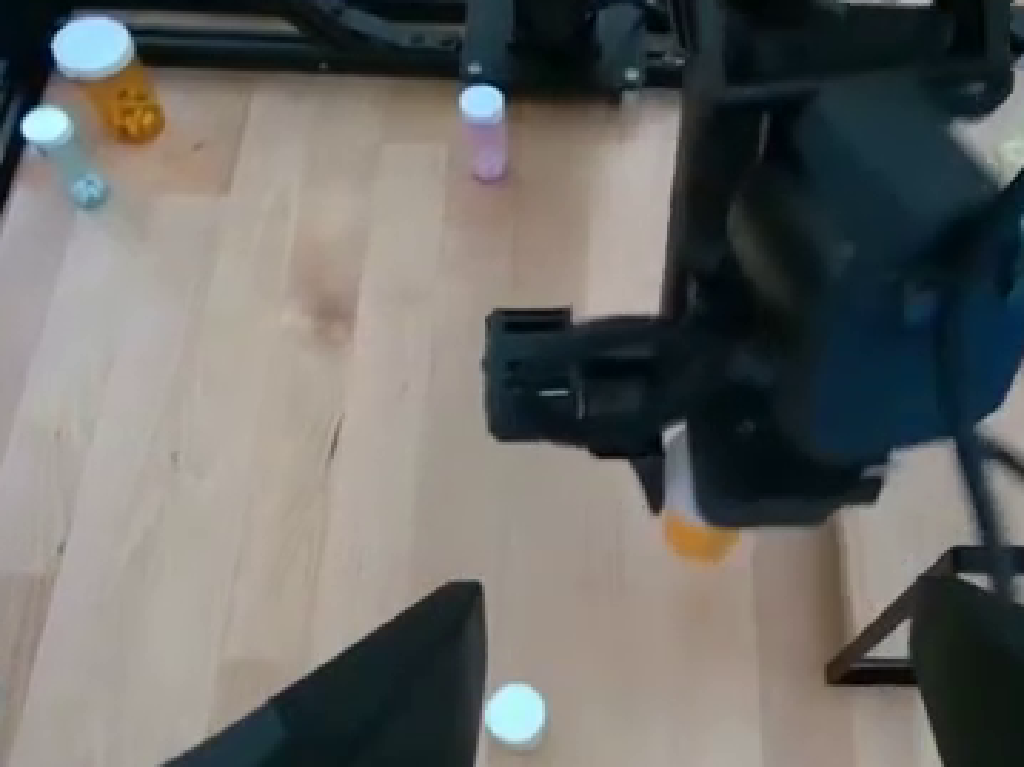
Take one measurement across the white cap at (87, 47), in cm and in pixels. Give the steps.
Actual size ~ 4.9 cm
Opposite edges: (52, 47), (132, 47)
Size in the image = 132 - 52 = 80 px
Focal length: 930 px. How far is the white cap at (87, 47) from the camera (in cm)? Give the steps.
Distance from the camera = focal length * actual size / size in the image = 930 * 4.9 / 80 = 57.0 cm
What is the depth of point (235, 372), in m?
0.547
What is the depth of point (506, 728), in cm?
41.3
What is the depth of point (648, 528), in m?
0.519
